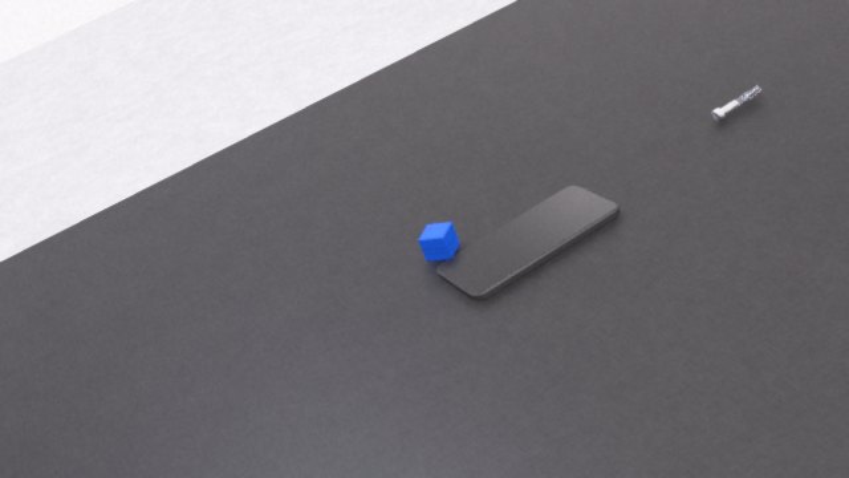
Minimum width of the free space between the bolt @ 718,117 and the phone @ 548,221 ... 6 inches
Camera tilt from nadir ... 62 degrees
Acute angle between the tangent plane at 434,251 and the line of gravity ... 0 degrees
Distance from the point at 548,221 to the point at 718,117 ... 8 inches
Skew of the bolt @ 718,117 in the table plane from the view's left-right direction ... 32 degrees
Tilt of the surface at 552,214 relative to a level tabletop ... 0 degrees
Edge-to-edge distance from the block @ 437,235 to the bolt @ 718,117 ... 10 inches
